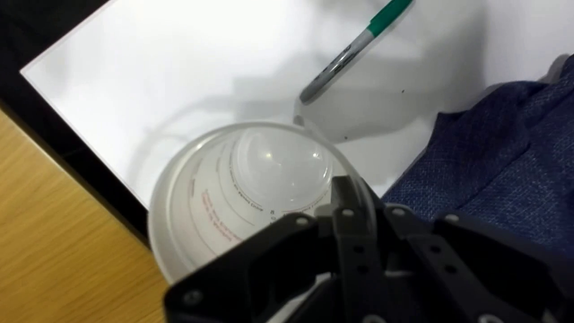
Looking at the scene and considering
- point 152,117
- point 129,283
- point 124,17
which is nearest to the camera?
point 124,17

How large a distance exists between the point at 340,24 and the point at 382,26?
0.123ft

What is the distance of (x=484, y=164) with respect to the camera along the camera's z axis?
31.5 centimetres

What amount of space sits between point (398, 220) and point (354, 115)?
22.3cm

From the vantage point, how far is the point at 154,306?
0.382m

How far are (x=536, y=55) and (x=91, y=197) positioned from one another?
46.5 cm

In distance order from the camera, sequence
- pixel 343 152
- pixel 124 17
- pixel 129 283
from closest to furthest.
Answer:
pixel 124 17
pixel 343 152
pixel 129 283

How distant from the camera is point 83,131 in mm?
318

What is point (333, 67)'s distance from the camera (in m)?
0.305

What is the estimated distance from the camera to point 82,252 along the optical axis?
1.154ft

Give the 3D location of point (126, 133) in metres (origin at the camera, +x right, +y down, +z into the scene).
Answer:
(-0.160, -0.029, 0.322)

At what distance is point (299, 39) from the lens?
11.92 inches

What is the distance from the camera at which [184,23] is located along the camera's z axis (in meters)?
0.292

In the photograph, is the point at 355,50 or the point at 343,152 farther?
the point at 343,152

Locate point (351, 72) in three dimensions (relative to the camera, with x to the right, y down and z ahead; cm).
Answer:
(6.0, -8.8, 31.6)

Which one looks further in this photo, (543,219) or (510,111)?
(543,219)

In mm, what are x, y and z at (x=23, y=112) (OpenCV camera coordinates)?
(-267, -51, 330)

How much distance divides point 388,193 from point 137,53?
0.283 metres

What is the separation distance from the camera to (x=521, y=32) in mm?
315

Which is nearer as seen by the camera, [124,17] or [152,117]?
[124,17]

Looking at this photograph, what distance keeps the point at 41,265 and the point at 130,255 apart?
93 mm

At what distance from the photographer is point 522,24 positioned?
0.312m

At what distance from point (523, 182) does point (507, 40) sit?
137 millimetres
